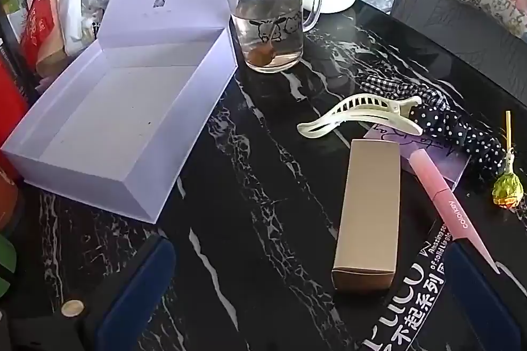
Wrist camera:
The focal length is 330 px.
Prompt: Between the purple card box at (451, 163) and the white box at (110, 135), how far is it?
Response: about 34.9 cm

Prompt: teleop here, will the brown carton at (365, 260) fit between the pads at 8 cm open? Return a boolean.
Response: true

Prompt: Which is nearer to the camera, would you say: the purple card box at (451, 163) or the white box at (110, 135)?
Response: the purple card box

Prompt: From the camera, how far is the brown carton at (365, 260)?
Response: about 17.5 cm

